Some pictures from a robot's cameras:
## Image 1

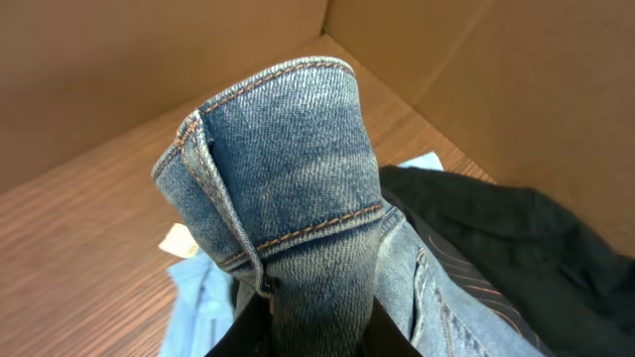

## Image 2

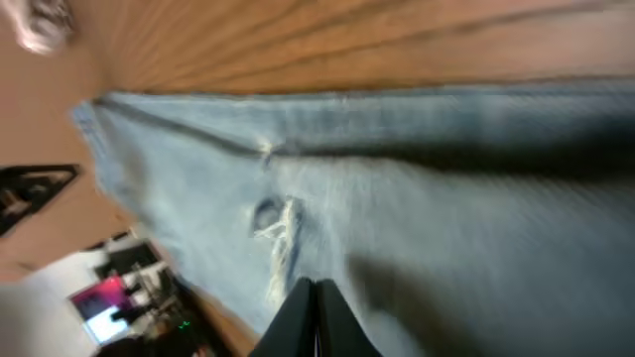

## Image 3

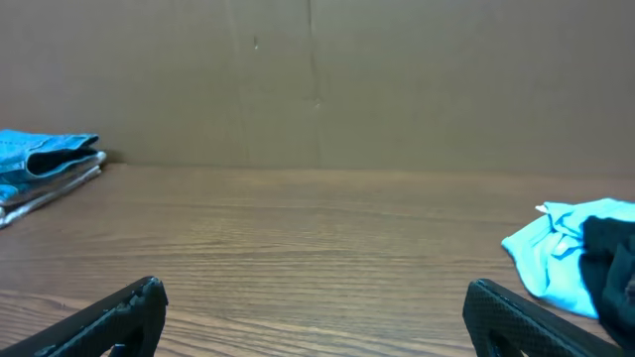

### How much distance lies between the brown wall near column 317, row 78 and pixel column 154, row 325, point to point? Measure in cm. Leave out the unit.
53

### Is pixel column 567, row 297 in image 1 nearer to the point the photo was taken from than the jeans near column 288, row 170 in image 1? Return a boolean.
false

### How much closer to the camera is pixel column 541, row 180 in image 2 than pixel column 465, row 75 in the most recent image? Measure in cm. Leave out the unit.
47

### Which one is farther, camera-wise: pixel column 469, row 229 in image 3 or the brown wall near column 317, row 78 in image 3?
brown wall near column 317, row 78 in image 3

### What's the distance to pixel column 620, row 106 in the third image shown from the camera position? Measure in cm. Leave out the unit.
51

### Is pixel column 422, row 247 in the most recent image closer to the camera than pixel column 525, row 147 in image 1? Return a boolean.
false

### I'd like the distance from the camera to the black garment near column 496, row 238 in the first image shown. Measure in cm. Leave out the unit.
32

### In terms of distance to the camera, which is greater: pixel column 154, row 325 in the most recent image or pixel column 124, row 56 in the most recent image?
pixel column 124, row 56 in the most recent image

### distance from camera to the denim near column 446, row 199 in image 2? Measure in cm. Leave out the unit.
8

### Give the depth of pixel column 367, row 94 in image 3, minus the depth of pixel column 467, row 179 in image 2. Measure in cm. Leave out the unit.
49

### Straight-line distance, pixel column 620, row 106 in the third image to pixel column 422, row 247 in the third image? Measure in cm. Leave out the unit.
42

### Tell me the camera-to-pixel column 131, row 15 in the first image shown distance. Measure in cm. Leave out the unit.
24

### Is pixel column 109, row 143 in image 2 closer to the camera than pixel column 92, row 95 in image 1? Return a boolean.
false

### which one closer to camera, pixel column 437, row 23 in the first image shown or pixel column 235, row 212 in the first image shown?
pixel column 235, row 212 in the first image shown

